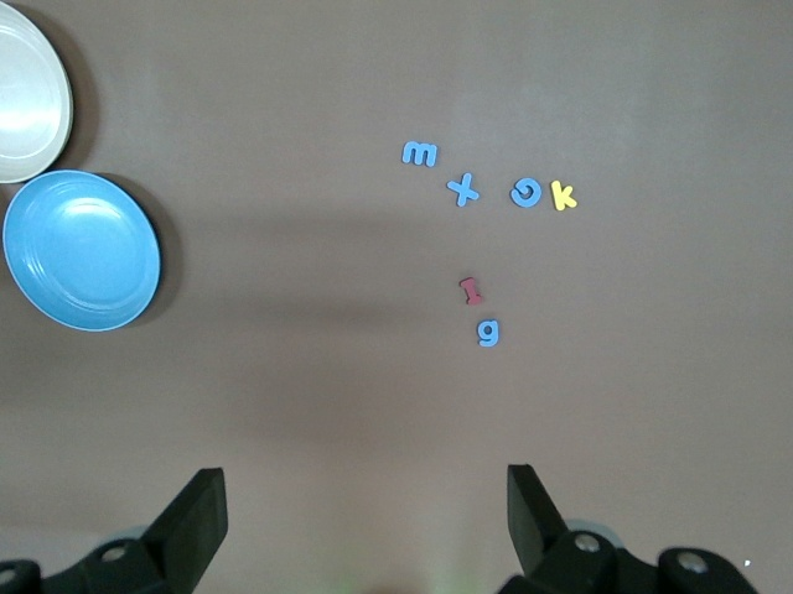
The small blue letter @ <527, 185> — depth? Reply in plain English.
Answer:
About 54 cm.
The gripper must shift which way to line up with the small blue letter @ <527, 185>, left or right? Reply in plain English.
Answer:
right
